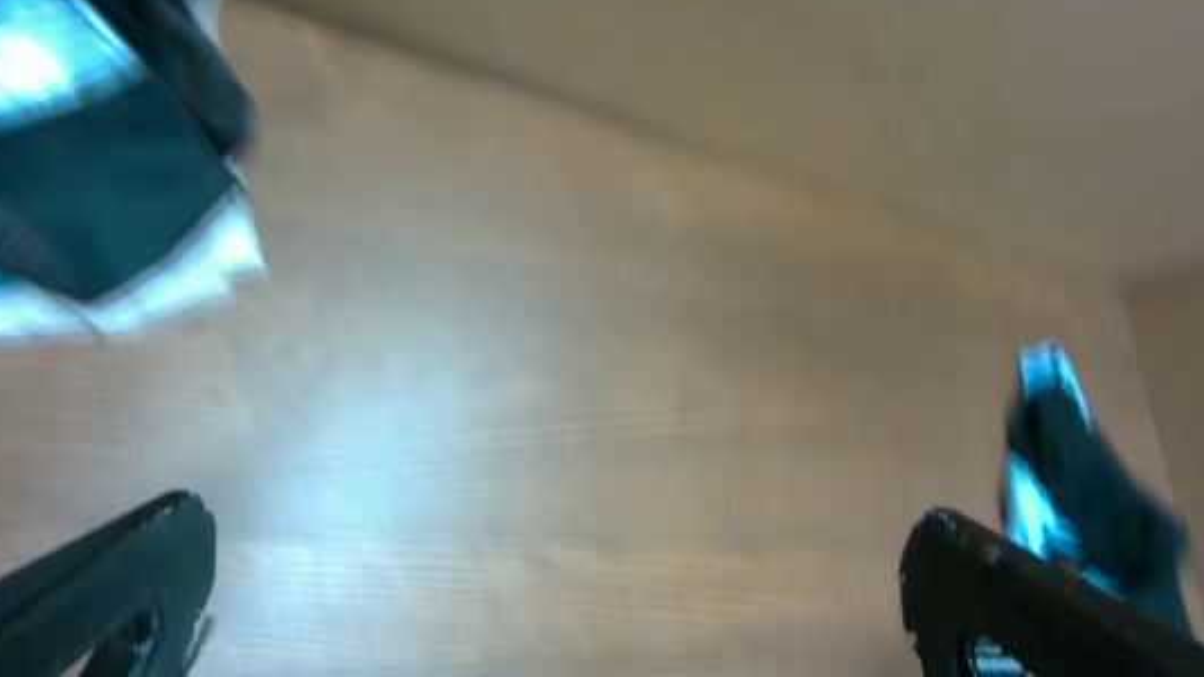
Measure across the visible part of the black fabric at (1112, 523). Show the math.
Real span ≈ 28.7 cm
Edges: (1015, 412), (1185, 607)
Span in the image = √((1185 − 1015)² + (607 − 412)²) = 259 px
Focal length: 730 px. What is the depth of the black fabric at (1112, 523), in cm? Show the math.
Distance from the camera = focal length × real span ÷ span in the image = 730 × 28.7 ÷ 259 = 80.9 cm
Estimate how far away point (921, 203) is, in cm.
81.2
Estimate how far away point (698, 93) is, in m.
0.637
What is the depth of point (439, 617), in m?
0.476
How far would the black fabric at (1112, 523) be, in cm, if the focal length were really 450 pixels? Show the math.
Distance from the camera = focal length × real span ÷ span in the image = 450 × 28.7 ÷ 259 = 49.9 cm
